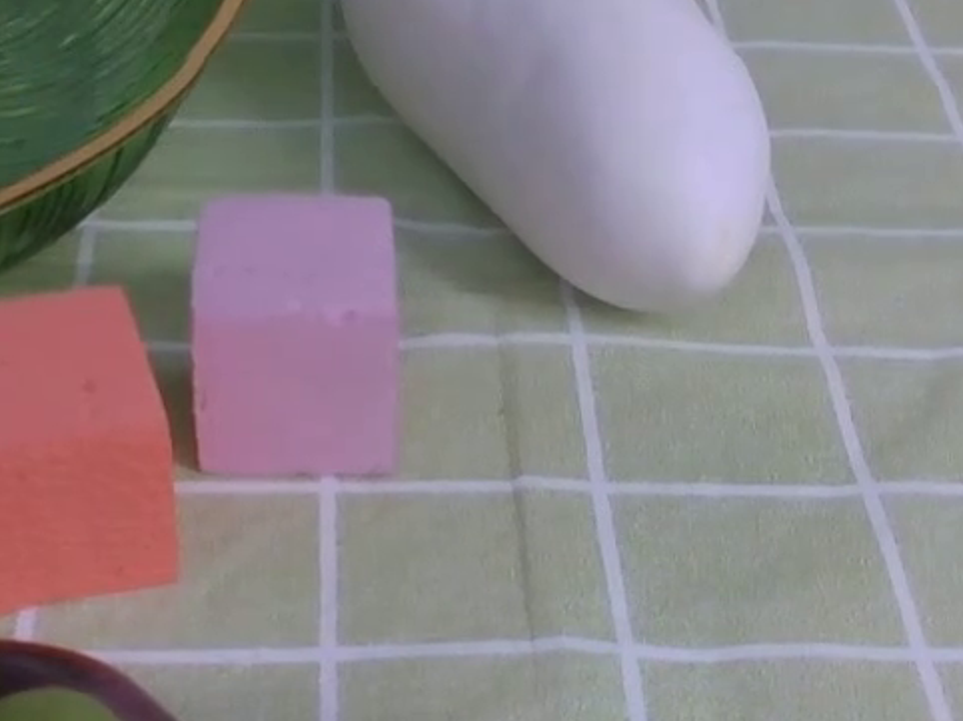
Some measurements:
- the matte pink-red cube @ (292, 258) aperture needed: 3 cm
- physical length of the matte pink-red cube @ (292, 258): 5 cm
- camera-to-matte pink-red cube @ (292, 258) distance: 30 cm
